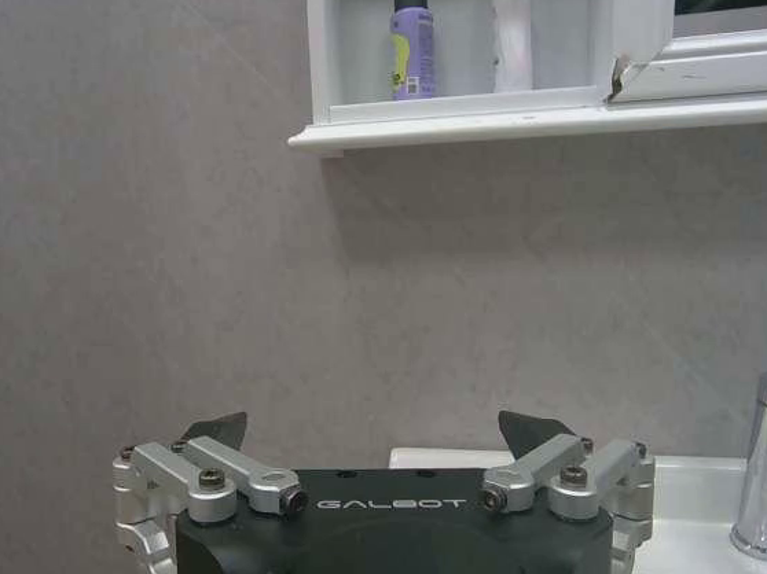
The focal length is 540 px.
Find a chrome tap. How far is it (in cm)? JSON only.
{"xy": [763, 468], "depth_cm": 54.2}
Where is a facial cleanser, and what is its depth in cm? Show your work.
Location: (513, 29)
Edge pixels: (493, 27), (530, 26)
Size in the image = sqrt((530 - 493)^2 + (27 - 26)^2) = 37 px
Real size: about 3.6 cm
Depth = focal length * real size / size in the image = 540 * 3.6 / 37 = 52.5 cm
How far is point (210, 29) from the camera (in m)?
0.652
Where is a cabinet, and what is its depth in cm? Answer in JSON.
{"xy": [455, 124], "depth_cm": 49.9}
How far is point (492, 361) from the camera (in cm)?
65.6
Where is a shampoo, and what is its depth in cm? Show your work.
Location: (411, 40)
Edge pixels: (392, 40), (433, 39)
Size in the image = sqrt((433 - 392)^2 + (40 - 39)^2) = 41 px
Real size: about 4.2 cm
Depth = focal length * real size / size in the image = 540 * 4.2 / 41 = 55.3 cm
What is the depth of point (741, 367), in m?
0.607
